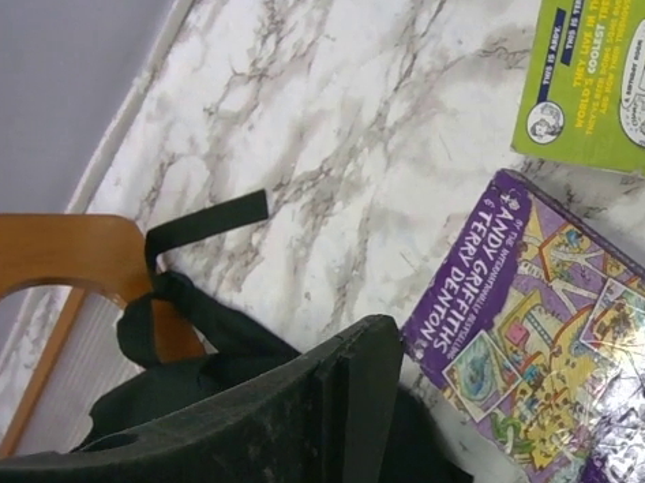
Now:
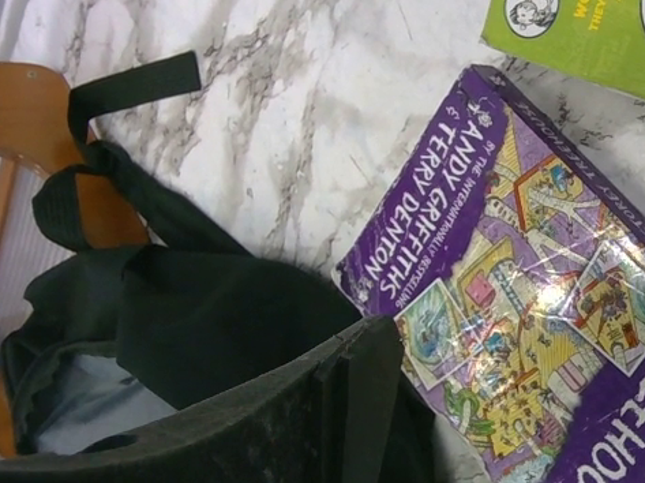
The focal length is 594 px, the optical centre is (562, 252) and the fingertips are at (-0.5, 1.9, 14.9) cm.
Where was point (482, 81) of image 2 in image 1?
[510, 178]
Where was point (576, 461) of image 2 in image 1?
[603, 458]
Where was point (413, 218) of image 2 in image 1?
[460, 286]
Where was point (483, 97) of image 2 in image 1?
[512, 189]
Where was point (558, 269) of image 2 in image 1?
[577, 305]
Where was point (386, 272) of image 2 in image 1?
[438, 332]
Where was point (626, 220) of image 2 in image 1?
[624, 262]
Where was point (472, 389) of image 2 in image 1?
[514, 416]
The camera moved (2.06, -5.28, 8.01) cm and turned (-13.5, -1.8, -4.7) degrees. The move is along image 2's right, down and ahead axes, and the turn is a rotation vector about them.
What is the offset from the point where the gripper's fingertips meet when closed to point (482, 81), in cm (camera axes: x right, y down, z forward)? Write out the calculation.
In image 1: (510, 178)
Lens distortion: small
Without the rotation = (510, 178) rotated by (13.5, 1.8, 4.7) degrees = (539, 26)
Shift in x = 539 - 482 = 57 px
Pixels from centre = 539 - 562 = -23 px
Depth = (focal length * move right - pixels from centre * move ahead) / shift = (594 * 2.06 - (-23) * 8.01) / 57 = (1223.64 - (-184.23)) / 57 = 1407.87 / 57 = 24.7 cm
Right of the camera = (x - centre x) * depth / focal length = (482 - 562) * 24.7 / 594 = -3.3 cm
Down from the camera = (y - centre y) * depth / focal length = (81 - 252) * 24.7 / 594 = -7.1 cm
From the fingertips = (right, down, depth) - fingertips = (-3.3, -7.1, 24.7) - (-0.5, 1.9, 14.9) = (-2.8, -9.0, 9.8) cm
Would the fingertips close on that exact spot? no
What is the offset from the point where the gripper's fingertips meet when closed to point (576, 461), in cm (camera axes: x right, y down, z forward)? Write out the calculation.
In image 1: (603, 458)
Lens distortion: small
Without the rotation = (603, 458) rotated by (13.5, 1.8, 4.7) degrees = (609, 314)
Shift in y = 314 - 461 = -147 px
Pixels from centre = 314 - 252 = 62 px
Depth = (focal length * move down - pixels from centre * move ahead) / shift = (594 * (-5.28) - 62 * 8.01) / (-147) = (-3136.32 - 496.62) / (-147) = -3632.94 / (-147) = 24.7 cm
Right of the camera = (x - centre x) * depth / focal length = (576 - 562) * 24.7 / 594 = 0.6 cm
Down from the camera = (y - centre y) * depth / focal length = (461 - 252) * 24.7 / 594 = 8.7 cm
From the fingertips = (right, down, depth) - fingertips = (0.6, 8.7, 24.7) - (-0.5, 1.9, 14.9) = (1.1, 6.8, 9.8) cm
Would the fingertips close on that exact spot? no
